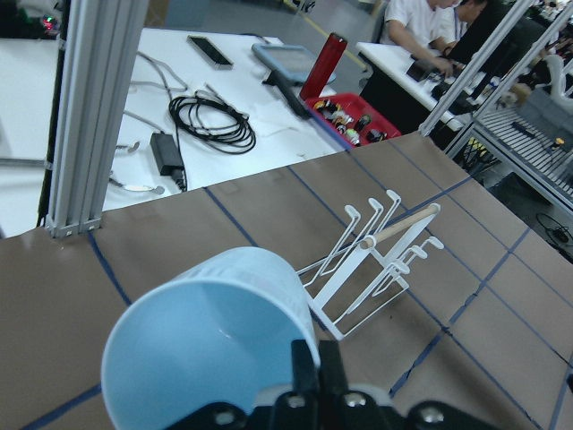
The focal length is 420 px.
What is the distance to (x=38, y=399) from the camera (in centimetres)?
43.7

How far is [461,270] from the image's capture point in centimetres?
96.5

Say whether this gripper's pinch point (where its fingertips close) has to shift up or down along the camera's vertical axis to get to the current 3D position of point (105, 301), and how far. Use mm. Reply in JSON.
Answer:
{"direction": "down", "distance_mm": 53}

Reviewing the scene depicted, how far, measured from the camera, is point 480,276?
3.220 feet

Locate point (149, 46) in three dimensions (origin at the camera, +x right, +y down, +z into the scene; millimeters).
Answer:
(-402, -491, 1194)

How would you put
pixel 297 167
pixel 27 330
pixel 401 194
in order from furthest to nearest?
pixel 401 194
pixel 297 167
pixel 27 330

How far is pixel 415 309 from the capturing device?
2.623 feet

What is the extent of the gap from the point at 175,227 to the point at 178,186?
196 mm

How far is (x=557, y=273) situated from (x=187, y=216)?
1044 millimetres

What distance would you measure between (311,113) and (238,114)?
0.271 metres

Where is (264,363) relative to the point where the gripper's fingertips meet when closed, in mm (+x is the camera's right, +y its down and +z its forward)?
(-24, 14, 43)

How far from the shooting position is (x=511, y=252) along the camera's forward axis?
1131mm

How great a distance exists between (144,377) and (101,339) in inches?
15.40

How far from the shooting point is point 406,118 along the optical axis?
2131 mm

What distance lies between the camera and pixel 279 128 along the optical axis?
119.7 centimetres

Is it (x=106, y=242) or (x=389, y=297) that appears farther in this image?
(x=389, y=297)

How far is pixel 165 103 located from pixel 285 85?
434 mm

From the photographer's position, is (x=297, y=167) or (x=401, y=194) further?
(x=401, y=194)

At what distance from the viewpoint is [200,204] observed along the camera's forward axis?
74.0 centimetres

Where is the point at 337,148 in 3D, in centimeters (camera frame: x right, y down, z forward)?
(15.0, -20.8, 126.1)

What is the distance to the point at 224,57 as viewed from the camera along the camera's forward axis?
1.328m

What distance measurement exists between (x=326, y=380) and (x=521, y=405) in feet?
2.598

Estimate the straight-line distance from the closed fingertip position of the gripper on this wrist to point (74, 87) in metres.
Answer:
0.394

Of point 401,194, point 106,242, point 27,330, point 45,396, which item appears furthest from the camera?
point 401,194

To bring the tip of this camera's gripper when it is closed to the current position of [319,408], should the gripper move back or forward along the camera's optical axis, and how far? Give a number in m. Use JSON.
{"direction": "back", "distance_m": 0.044}

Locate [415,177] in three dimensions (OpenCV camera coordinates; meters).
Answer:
(0.364, -0.112, 1.188)

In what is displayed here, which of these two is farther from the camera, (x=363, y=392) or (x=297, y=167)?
(x=297, y=167)
